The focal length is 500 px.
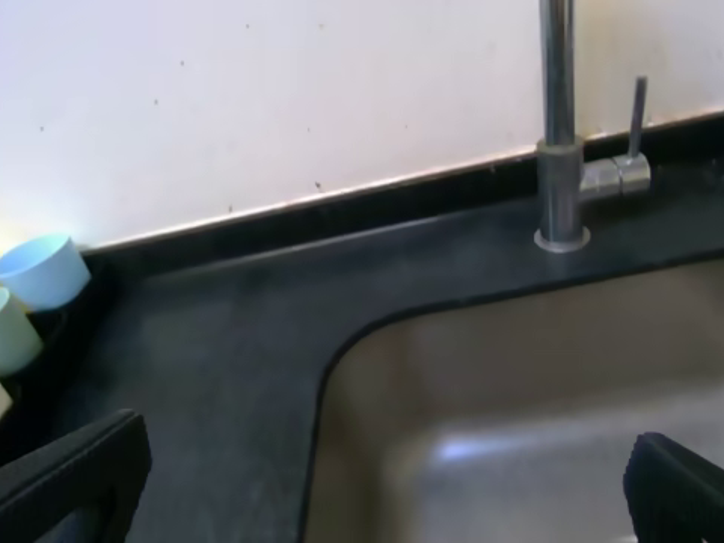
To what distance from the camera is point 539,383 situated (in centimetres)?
43.1

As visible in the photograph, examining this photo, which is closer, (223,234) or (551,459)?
(551,459)

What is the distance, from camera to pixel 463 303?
1.277 ft

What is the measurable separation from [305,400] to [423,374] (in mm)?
110

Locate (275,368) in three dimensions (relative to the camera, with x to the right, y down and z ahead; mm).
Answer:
(-70, 79, 405)

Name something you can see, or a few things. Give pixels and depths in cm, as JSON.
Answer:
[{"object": "steel sink", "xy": [585, 394], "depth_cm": 43.3}, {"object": "faucet", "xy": [558, 121], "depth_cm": 35.7}]

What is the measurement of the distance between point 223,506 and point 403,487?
0.160 metres

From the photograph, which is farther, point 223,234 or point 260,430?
point 223,234

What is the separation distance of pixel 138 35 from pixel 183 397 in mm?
301

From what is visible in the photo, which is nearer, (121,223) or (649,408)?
(649,408)

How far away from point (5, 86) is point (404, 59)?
35.0cm

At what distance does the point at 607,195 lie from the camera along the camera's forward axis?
0.383m

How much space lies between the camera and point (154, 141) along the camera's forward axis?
470mm

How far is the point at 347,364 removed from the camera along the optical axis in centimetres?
38.5

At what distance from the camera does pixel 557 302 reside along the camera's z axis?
0.385 metres

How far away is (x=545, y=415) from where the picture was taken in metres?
0.435

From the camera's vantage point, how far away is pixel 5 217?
52.7cm

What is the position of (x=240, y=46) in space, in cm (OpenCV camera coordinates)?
(-10.1, -18.8, 41.8)
